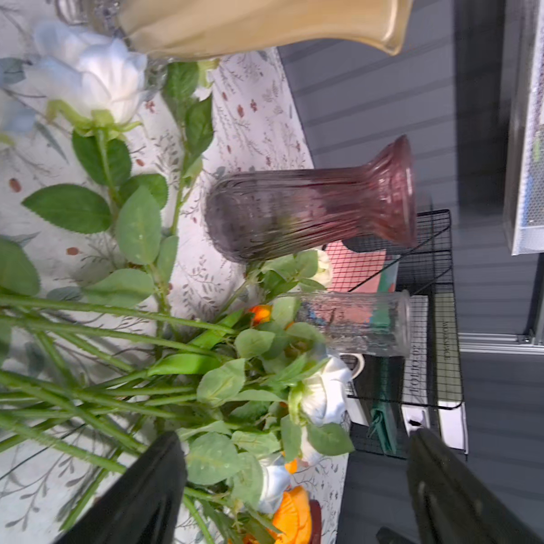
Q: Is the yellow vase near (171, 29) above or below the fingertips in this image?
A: above
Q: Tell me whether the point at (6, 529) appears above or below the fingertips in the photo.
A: below
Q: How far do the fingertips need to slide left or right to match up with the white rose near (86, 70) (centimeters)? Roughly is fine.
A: left: 13
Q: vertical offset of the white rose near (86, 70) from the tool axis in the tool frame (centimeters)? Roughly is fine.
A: up: 11
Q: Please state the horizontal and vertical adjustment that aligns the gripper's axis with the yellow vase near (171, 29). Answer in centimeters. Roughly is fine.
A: left: 8, up: 13
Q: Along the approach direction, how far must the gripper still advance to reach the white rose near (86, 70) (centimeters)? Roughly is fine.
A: 16
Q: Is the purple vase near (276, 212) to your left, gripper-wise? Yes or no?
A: yes
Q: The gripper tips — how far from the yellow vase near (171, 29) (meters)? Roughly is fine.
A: 0.25
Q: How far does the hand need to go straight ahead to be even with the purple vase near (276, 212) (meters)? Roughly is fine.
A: 0.24
